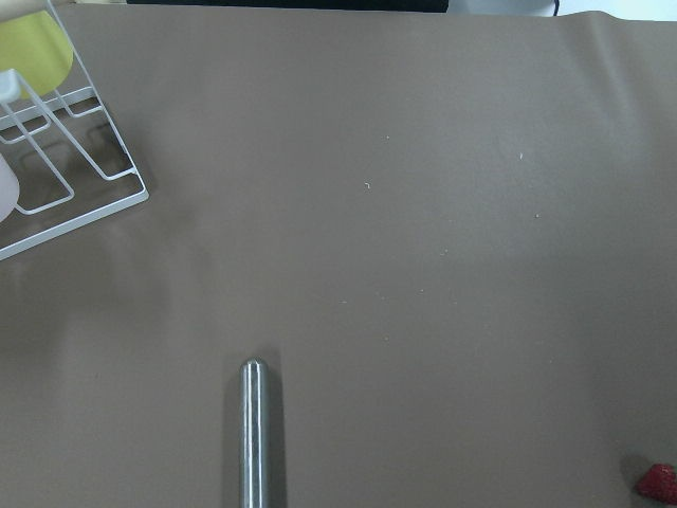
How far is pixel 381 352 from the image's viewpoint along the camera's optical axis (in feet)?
1.425

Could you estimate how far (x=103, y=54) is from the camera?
1.676 feet

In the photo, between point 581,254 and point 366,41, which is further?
point 366,41

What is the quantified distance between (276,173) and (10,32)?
0.770ft

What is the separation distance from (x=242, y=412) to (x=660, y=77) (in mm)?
626

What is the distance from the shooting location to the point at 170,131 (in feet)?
1.601

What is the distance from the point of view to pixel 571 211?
516 millimetres

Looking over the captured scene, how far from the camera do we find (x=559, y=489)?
41.1 centimetres

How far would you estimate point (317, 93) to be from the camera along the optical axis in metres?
0.528

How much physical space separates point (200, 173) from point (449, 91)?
289 millimetres

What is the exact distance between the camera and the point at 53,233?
0.428 m

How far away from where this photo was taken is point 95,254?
433 mm

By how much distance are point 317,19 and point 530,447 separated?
49.7 centimetres

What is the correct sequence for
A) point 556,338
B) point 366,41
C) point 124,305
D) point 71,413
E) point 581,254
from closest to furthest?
point 71,413 → point 124,305 → point 556,338 → point 581,254 → point 366,41

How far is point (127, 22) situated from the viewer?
0.530 metres

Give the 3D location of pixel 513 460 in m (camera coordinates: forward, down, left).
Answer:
(0.415, 0.172, -0.147)

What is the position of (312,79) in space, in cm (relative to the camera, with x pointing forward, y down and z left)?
(53.4, -19.2, 2.9)

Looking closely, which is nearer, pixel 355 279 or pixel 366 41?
pixel 355 279

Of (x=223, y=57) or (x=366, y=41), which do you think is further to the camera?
(x=366, y=41)

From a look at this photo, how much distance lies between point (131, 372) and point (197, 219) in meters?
0.145

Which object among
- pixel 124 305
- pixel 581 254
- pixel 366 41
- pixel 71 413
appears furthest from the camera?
pixel 366 41

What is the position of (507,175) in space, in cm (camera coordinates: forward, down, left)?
(52.2, -8.7, -17.8)

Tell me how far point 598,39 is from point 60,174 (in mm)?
636
